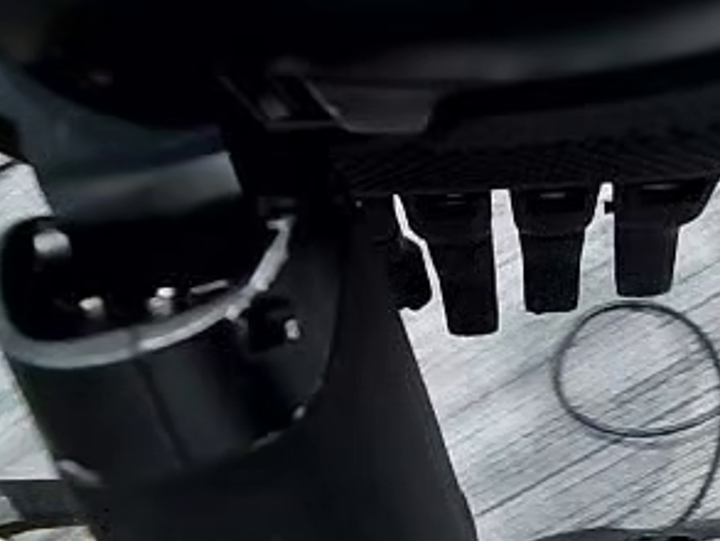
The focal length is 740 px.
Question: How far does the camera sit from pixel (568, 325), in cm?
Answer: about 59.1 centimetres

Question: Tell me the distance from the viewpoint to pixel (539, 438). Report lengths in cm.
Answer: about 57.7 centimetres

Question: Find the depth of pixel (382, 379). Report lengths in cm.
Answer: about 6.7 centimetres

